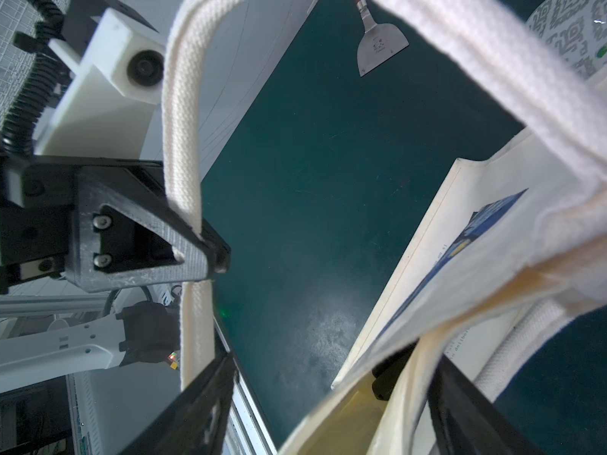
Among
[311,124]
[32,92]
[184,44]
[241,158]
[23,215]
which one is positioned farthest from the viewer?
[241,158]

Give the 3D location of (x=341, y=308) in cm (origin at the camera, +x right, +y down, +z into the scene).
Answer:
(6.1, 11.6, 39.2)

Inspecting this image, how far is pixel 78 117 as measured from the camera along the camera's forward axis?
140 mm

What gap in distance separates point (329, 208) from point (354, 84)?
22.2cm

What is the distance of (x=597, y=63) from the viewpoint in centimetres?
24.5

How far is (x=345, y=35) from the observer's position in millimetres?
498

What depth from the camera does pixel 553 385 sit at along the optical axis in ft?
0.826

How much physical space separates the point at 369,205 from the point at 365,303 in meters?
0.141

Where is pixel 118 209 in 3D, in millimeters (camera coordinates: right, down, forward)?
(-91, -8, 132)

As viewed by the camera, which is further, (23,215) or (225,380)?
(23,215)

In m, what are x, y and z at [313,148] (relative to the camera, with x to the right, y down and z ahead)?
(0.021, -0.141, 0.485)

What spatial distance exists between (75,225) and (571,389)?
1.425ft

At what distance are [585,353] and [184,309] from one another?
1.230 feet

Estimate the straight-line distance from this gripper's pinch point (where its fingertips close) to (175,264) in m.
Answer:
0.086

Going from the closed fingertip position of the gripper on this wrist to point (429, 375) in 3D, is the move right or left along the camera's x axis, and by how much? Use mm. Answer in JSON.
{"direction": "right", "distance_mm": 33}

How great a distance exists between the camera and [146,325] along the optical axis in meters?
0.432

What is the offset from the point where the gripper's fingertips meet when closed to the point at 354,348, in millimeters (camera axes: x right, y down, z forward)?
(69, 114, 274)

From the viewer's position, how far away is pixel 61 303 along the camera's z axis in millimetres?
807

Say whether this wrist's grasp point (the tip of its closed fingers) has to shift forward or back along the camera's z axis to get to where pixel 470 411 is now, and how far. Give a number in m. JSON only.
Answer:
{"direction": "back", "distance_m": 0.032}

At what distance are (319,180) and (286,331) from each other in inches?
9.92

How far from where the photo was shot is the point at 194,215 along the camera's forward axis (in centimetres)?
13.5

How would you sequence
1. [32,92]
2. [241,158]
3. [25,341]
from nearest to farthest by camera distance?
[32,92], [25,341], [241,158]

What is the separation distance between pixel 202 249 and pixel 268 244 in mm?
371

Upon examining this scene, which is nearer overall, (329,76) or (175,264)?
(175,264)

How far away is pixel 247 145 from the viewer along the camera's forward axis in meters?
0.593

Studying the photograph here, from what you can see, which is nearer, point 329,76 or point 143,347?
point 143,347

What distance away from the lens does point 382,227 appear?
1.250 feet
